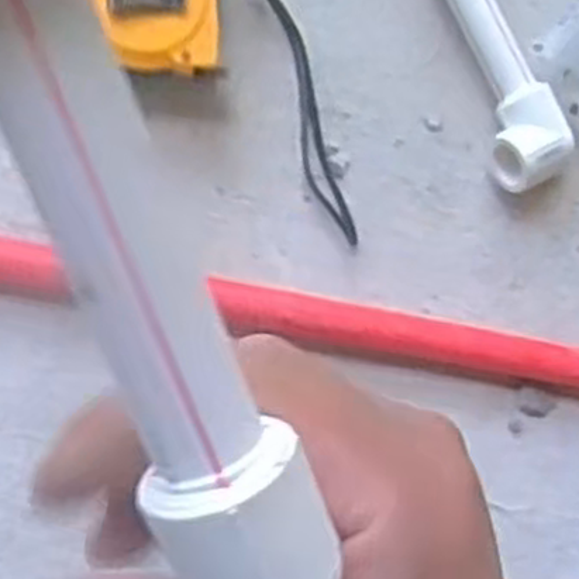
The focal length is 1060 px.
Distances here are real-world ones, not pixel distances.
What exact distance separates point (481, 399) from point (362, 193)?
120 millimetres

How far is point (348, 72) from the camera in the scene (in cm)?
53.1

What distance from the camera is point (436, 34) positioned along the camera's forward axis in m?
0.54

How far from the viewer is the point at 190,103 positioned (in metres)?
0.52

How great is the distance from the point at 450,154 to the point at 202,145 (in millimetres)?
123

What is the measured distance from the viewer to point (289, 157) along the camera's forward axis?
52.8 cm

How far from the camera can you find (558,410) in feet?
1.73

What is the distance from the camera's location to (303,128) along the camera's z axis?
1.735ft

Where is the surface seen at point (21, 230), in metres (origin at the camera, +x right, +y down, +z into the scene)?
(-0.123, -0.027, 0.516)

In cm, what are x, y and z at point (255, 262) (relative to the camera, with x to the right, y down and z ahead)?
(-1.6, -1.3, 52.2)

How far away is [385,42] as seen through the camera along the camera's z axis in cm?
53.5

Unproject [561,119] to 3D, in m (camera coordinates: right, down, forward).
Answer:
(0.133, -0.084, 0.510)

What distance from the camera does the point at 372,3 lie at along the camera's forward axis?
1.751 feet

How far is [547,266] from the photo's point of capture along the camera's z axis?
537mm

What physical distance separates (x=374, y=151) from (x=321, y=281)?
70mm
